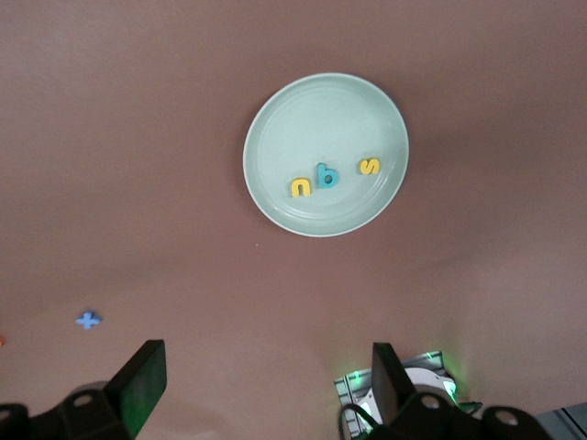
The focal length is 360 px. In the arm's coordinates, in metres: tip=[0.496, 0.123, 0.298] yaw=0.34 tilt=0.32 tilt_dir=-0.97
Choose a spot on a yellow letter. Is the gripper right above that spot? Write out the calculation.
Yellow letter: pixel (298, 182)
Going straight down, the gripper lands at: (262, 169)
Offset right in the image ≈ 0.044 m
Offset up in the image ≈ -0.020 m
Image right, in the arm's axes = (cos(yaw), sin(yaw)) = (cos(0.34), sin(0.34)) = (0.943, 0.333)
Image up, in the arm's axes = (-sin(yaw), cos(yaw)) = (-0.333, 0.943)
Move = offset right × image right + offset up × image up = 0.044 × (0.943, 0.333) + (-0.020) × (-0.333, 0.943) = (0.048, -0.004) m
New position = tip + move = (0.496, 0.123) + (0.048, -0.004) = (0.544, 0.119) m
Length of the move = √(0.048² + (-0.004)²) = 0.048 m
Lined up (within 0.02 m)? 0.048 ≥ 0.02, so no
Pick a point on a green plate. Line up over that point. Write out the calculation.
Green plate: pixel (335, 121)
Going straight down, the gripper lands at: (262, 169)
Offset right in the image ≈ 0.089 m
Offset up in the image ≈ 0.054 m
Image right, in the arm's axes = (cos(yaw), sin(yaw)) = (cos(0.34), sin(0.34)) = (0.943, 0.333)
Image up, in the arm's axes = (-sin(yaw), cos(yaw)) = (-0.333, 0.943)
Move = offset right × image right + offset up × image up = 0.089 × (0.943, 0.333) + 0.054 × (-0.333, 0.943) = (0.066, 0.081) m
New position = tip + move = (0.496, 0.123) + (0.066, 0.081) = (0.562, 0.204) m
Length of the move = √(0.066² + 0.081²) = 0.104 m
Already lined up (within 0.02 m)? 0.104 ≥ 0.02, so no
